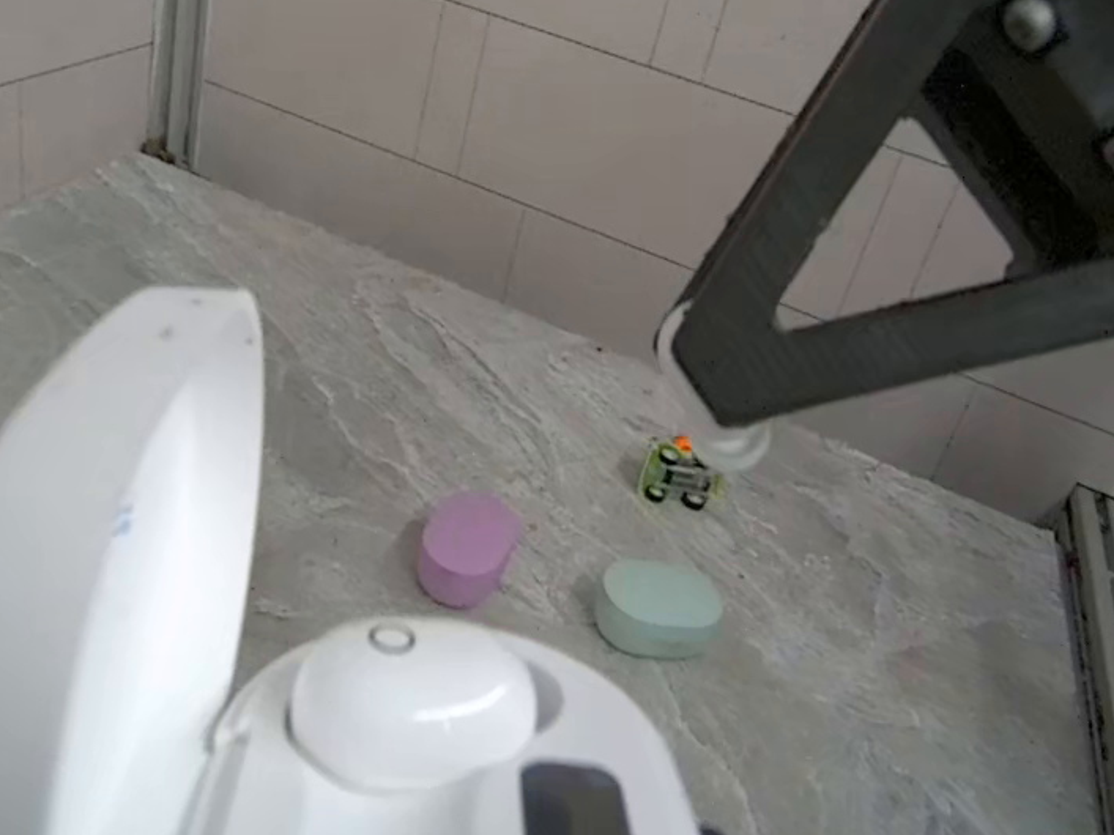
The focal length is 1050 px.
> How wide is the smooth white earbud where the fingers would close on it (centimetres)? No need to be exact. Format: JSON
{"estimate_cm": 2}
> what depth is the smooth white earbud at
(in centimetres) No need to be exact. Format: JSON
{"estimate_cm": 8}
